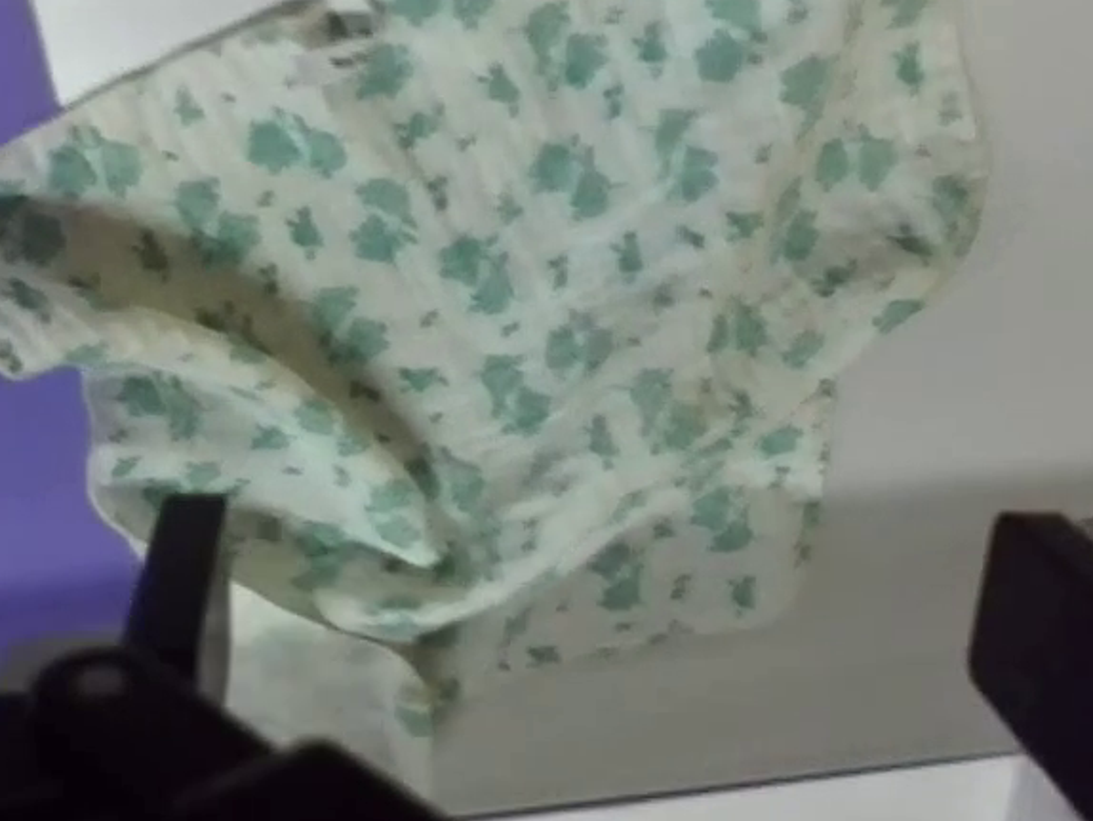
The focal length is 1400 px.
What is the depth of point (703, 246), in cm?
37.7
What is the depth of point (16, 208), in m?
0.37
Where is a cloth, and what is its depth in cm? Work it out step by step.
Pixel: (589, 176)
Opposite edges: (102, 513), (971, 84)
Apparent size = √((971 - 102)² + (513 - 84)²) = 969 px
True size ≈ 27.5 cm
Distance = focal length · true size / apparent size = 1400 · 27.5 / 969 = 39.7 cm
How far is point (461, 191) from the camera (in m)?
0.39
